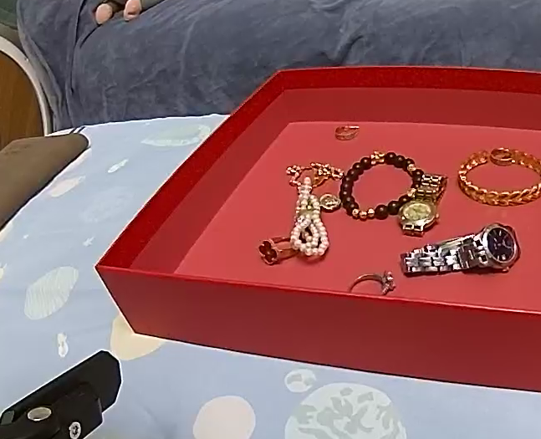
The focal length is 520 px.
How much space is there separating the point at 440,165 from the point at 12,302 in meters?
0.322

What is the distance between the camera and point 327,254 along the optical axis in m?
0.291

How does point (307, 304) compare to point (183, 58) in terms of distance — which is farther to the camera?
point (183, 58)

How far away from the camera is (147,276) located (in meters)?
0.238

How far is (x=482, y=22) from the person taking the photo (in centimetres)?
71.0

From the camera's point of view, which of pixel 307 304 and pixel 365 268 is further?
pixel 365 268

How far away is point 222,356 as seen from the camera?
250 millimetres

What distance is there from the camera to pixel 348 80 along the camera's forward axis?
0.396 meters

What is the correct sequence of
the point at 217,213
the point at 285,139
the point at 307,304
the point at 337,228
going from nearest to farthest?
the point at 307,304 → the point at 337,228 → the point at 217,213 → the point at 285,139

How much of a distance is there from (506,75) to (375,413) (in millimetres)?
264

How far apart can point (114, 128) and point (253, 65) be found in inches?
16.88

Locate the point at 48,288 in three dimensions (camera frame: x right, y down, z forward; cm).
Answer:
(-16.2, 4.2, 34.5)

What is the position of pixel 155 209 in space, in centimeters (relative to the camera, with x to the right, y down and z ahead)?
(-6.8, -0.7, 29.6)

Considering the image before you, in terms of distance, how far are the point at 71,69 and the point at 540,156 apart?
3.701ft

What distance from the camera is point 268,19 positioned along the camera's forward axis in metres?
0.894

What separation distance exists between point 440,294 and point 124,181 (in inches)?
11.63

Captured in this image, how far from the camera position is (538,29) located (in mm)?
669

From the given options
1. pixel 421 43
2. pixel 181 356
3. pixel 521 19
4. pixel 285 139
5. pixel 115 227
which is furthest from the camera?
pixel 421 43

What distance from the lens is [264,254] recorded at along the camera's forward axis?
0.971 ft

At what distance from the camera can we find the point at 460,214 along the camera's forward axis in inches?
11.47

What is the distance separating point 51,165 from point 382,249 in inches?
14.74

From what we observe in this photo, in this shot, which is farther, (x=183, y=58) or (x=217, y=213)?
(x=183, y=58)

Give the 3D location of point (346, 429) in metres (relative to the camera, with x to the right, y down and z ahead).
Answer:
(0.029, 0.086, 0.199)
